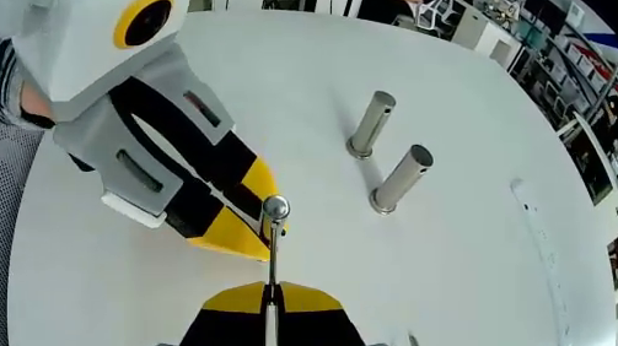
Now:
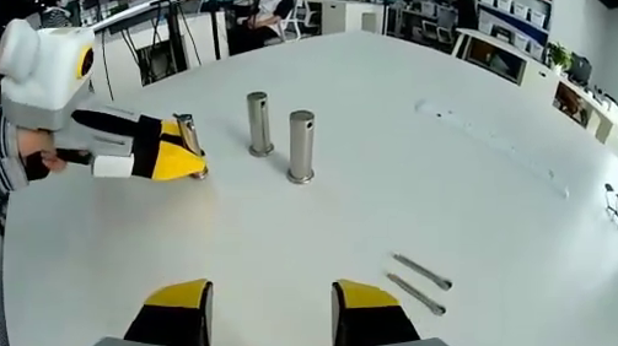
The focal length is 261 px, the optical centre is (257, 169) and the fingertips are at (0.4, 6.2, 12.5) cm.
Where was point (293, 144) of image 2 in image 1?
[396, 174]
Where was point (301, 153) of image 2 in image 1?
[397, 188]
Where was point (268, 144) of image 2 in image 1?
[369, 148]
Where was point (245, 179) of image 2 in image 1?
[332, 177]
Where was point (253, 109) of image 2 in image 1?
[374, 109]
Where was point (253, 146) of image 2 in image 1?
[353, 141]
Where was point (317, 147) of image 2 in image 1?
[414, 189]
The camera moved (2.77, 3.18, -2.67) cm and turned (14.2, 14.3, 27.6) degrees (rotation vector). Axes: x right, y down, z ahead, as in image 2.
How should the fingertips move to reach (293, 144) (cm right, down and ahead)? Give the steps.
In image 1: (396, 174)
Lens distortion: too large to triangulate
Estimated depth ≈ 21.5 cm
Right of the camera = (x − centre x) × depth ÷ focal length = (293 − 257) × 21.5 ÷ 261 = 3.0 cm
Down from the camera = (y − centre y) × depth ÷ focal length = (144 − 169) × 21.5 ÷ 261 = -2.1 cm
Offset = (right, down, depth) − fingertips = (3.0, -2.1, 21.5) − (0.4, 6.2, 12.5) = (2.6, -8.3, 9.0) cm
If I closed now, would that point be between the fingertips? no
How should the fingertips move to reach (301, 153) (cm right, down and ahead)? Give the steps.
In image 1: (397, 188)
Lens distortion: too large to triangulate
Estimated depth ≈ 21.6 cm
Right of the camera = (x − centre x) × depth ÷ focal length = (301 − 257) × 21.6 ÷ 261 = 3.6 cm
Down from the camera = (y − centre y) × depth ÷ focal length = (153 − 169) × 21.6 ÷ 261 = -1.3 cm
Offset = (right, down, depth) − fingertips = (3.6, -1.3, 21.6) − (0.4, 6.2, 12.5) = (3.2, -7.5, 9.1) cm
If I closed now, would that point be between the fingertips? no
